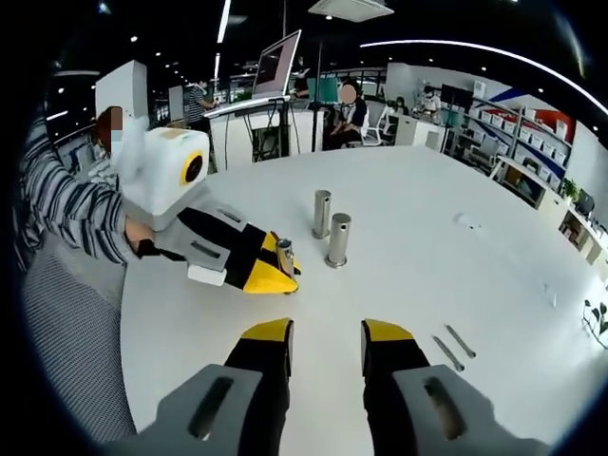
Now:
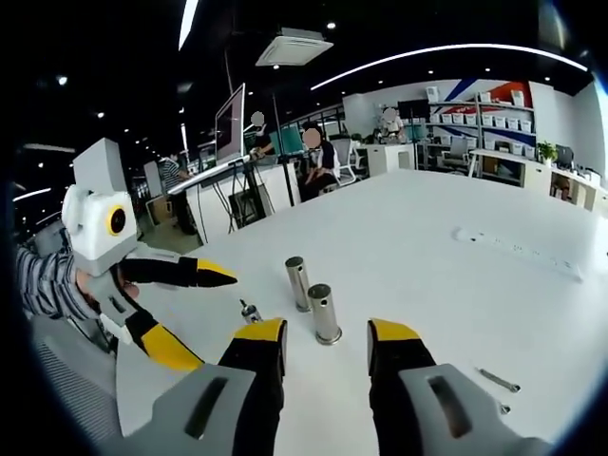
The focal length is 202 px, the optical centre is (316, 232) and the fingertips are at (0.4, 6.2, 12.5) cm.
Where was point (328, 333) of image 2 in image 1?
[336, 258]
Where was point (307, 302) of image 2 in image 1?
[323, 230]
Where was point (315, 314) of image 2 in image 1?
[332, 237]
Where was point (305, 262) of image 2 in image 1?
[331, 196]
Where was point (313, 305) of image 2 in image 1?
[333, 229]
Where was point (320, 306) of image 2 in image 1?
[339, 230]
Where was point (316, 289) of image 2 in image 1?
[339, 216]
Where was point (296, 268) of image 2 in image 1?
[324, 199]
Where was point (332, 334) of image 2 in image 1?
[339, 260]
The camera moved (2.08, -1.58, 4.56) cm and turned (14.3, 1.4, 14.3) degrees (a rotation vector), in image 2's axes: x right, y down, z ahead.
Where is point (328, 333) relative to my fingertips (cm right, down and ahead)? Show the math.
Match in image 1: (336, 258)
Lens distortion: too large to triangulate
Depth ≈ 17.1 cm
Right of the camera ≈ 1.1 cm
Down from the camera ≈ 9.5 cm
Offset = (right, down, depth) - fingertips = (1.1, 9.5, 17.1) - (0.4, 6.2, 12.5) = (0.7, 3.3, 4.6) cm
Between the fingers? no
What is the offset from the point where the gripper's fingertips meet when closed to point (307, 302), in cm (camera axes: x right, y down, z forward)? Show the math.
Match in image 1: (323, 230)
Lens distortion: too large to triangulate
Depth ≈ 22.0 cm
Right of the camera ≈ -1.0 cm
Down from the camera ≈ 8.0 cm
Offset = (right, down, depth) - fingertips = (-1.0, 8.0, 22.0) - (0.4, 6.2, 12.5) = (-1.4, 1.8, 9.5) cm
Between the fingers? no
